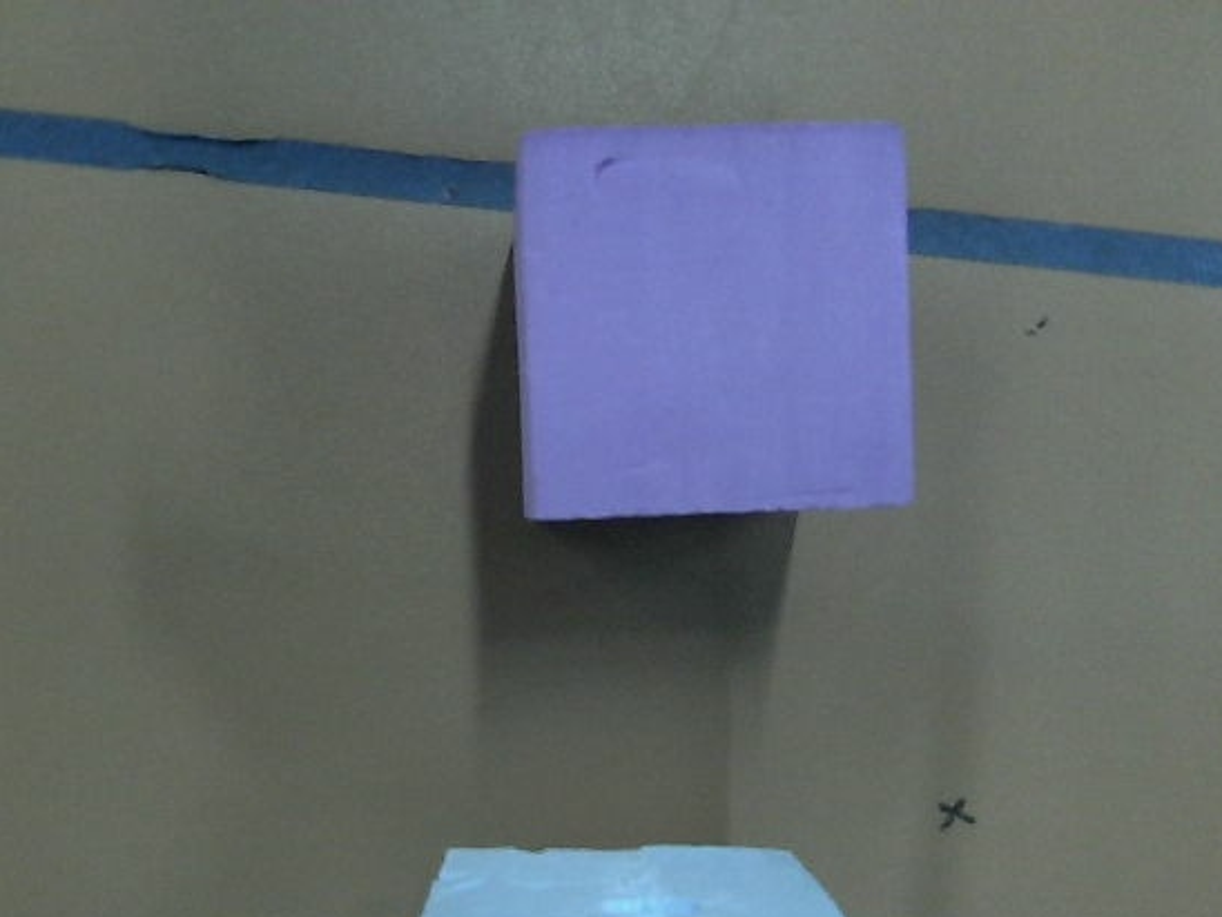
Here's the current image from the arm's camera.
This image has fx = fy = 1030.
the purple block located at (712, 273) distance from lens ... 15.9 cm
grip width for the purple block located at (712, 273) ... 6.1 cm
